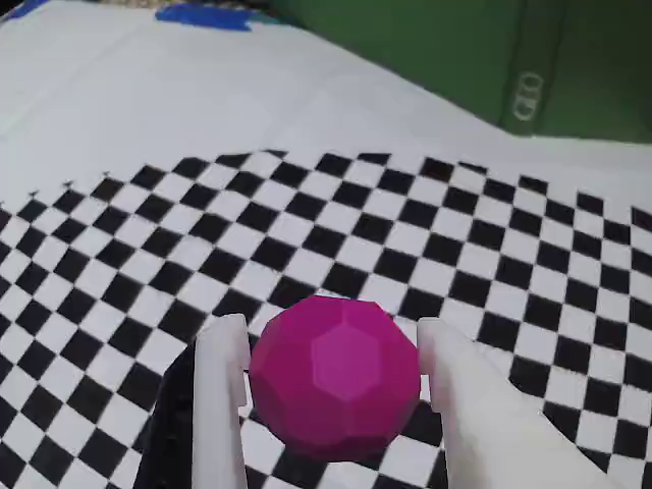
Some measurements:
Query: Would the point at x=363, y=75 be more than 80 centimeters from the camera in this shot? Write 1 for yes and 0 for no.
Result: 0
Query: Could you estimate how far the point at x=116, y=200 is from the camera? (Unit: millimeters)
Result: around 306 millimeters
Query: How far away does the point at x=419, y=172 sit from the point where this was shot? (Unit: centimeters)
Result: around 33.9 centimeters
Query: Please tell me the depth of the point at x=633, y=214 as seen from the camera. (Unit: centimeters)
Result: around 33.1 centimeters
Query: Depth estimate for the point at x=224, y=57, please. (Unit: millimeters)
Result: around 427 millimeters
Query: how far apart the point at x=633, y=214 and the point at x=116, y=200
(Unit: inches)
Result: around 12.9 inches
